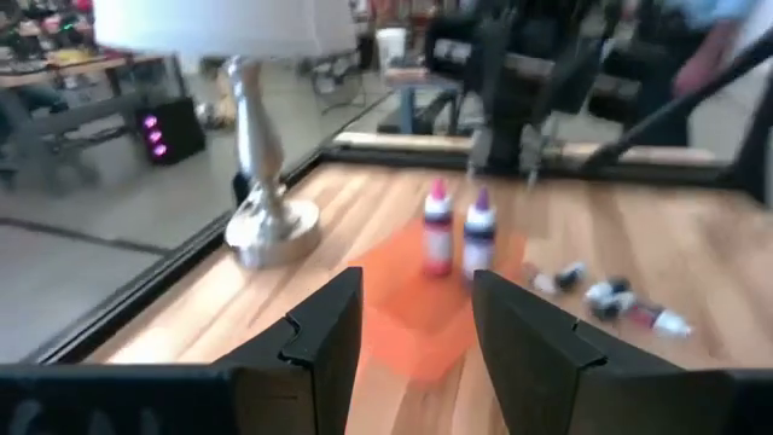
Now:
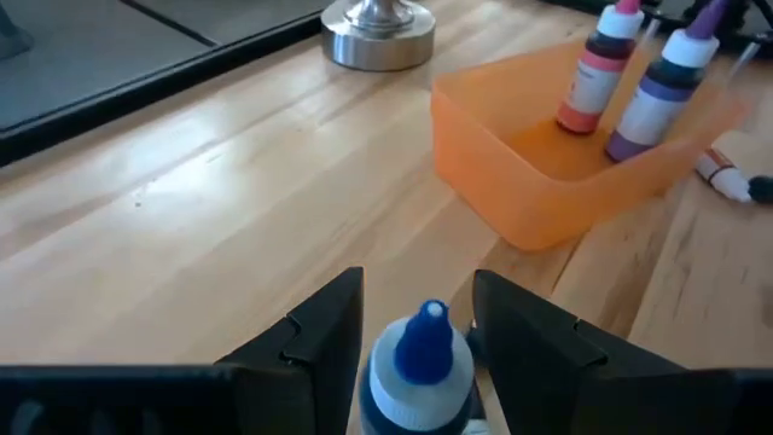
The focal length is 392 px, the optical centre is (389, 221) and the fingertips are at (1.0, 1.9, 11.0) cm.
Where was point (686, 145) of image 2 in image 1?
[509, 267]
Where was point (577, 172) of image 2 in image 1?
[448, 312]
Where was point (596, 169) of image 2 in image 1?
[460, 300]
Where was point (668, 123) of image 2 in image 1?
[490, 258]
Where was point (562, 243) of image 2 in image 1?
[451, 367]
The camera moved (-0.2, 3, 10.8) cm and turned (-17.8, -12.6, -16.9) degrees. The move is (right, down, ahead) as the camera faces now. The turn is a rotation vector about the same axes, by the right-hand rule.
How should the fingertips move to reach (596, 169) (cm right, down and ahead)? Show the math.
In image 1: (460, 300)
Lens distortion: small
With the camera's turn undone = (460, 300) rotated by (17.8, 12.6, 16.9) degrees = (541, 210)
Shift in x = 541 - 596 = -55 px
Pixels from centre = 541 - 389 = 152 px
Depth = (focal length × move right - pixels from centre × move ahead) / shift = (392 × (-0.2) - 152 × 10.8) / (-55) = (-78.4 - 1641.6) / (-55) = -1720 / (-55) = 31.3 cm
Right of the camera ≈ 16.7 cm
Down from the camera ≈ -4.2 cm
From the fingertips = (right, down, depth) - fingertips = (16.7, -4.2, 31.3) - (1.0, 1.9, 11.0) = (15.7, -6.1, 20.3) cm
Between the fingers? no
